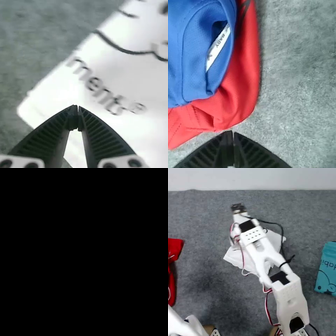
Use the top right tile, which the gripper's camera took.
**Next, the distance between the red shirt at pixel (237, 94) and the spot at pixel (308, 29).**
Around 88 mm.

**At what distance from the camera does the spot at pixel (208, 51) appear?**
Roughly 186 mm from the viewpoint.

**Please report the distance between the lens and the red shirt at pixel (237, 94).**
I'd say 190 mm.

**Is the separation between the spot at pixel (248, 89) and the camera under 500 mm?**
Yes.

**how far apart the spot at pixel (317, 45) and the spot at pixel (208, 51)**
Looks like 98 mm.

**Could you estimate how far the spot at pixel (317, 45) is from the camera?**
211 mm from the camera.

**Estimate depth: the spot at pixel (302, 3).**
209 mm, roughly.

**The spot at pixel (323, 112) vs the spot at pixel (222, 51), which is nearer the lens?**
That would be the spot at pixel (222, 51).

